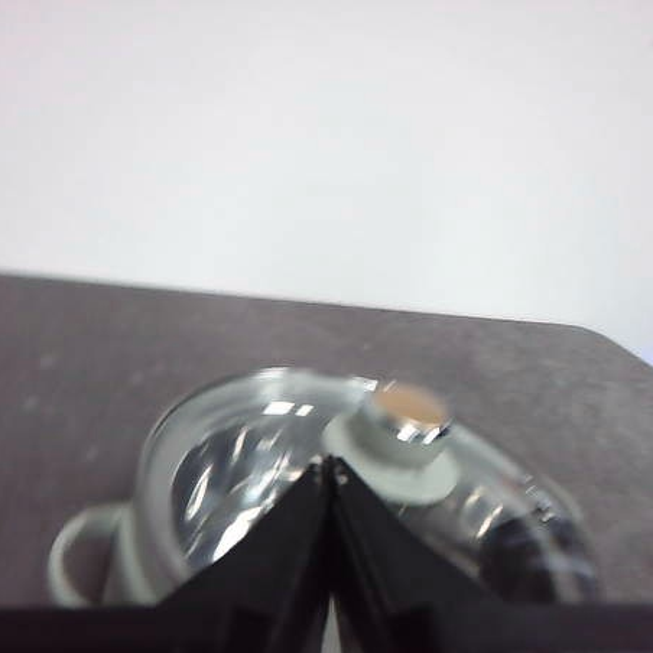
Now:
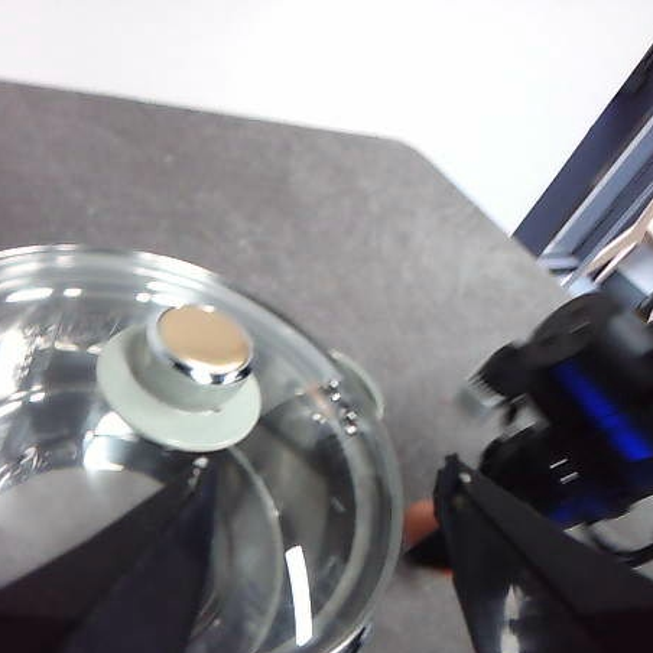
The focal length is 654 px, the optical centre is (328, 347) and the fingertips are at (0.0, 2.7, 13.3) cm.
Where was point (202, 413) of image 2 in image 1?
[409, 472]
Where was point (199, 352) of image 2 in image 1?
[403, 414]
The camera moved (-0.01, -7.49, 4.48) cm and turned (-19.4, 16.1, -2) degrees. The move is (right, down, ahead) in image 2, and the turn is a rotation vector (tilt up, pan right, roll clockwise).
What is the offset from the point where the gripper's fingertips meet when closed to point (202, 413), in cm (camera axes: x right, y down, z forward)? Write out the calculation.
Same point in image 1: (409, 472)
Lens distortion: small
With the camera's turn undone = (409, 472) rotated by (19.4, -16.1, 2) degrees = (222, 246)
Disparity in y = 246 - 413 = -167 px
Pixels from centre = 246 - 347 = -101 px
Depth = (focal length * move down - pixels from centre * move ahead) / disparity = (654 * (-7.49) - (-101) * 4.48) / (-167) = (-4898.46 - (-452.48)) / (-167) = -4445.98 / (-167) = 26.6 cm
Right of the camera = (x - centre x) * depth / focal length = (202 - 328) * 26.6 / 654 = -5.1 cm
Down from the camera = (y - centre y) * depth / focal length = (413 - 347) * 26.6 / 654 = 2.7 cm
From the fingertips = (right, down, depth) - fingertips = (-5.1, 2.7, 26.6) - (0.0, 2.7, 13.3) = (-5.1, 0.0, 13.3) cm
If I closed now, would that point be between the fingertips? no
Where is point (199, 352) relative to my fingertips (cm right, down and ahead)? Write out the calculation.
Same point in image 1: (403, 414)
Lens distortion: small
With the camera's turn undone = (403, 414) rotated by (19.4, -16.1, 2) degrees = (217, 187)
Disparity in y = 187 - 352 = -165 px
Pixels from centre = 187 - 347 = -160 px
Depth = (focal length * move down - pixels from centre * move ahead) / disparity = (654 * (-7.49) - (-160) * 4.48) / (-165) = (-4898.46 - (-716.8)) / (-165) = -4181.66 / (-165) = 25.3 cm
Right of the camera = (x - centre x) * depth / focal length = (199 - 328) * 25.3 / 654 = -5.0 cm
Down from the camera = (y - centre y) * depth / focal length = (352 - 347) * 25.3 / 654 = 0.2 cm
From the fingertips = (right, down, depth) - fingertips = (-5.0, 0.2, 25.3) - (0.0, 2.7, 13.3) = (-5.0, -2.5, 12.0) cm
If I closed now, would that point be between the fingertips? no
